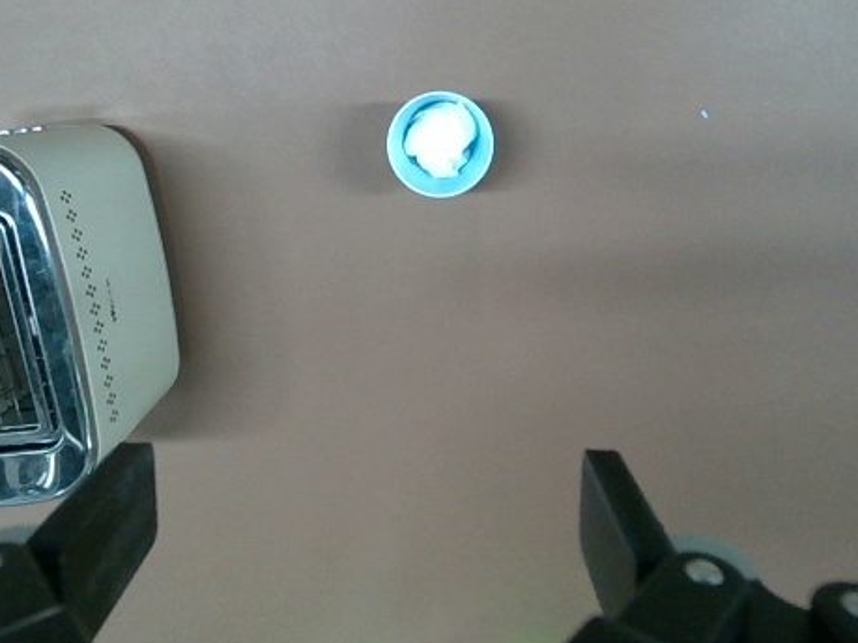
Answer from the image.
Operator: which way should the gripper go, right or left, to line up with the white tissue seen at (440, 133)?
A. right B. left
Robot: A. right
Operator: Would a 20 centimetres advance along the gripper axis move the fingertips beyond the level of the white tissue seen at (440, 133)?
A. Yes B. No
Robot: B. No
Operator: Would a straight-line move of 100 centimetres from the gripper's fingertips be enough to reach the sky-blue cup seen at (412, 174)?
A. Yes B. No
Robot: A. Yes
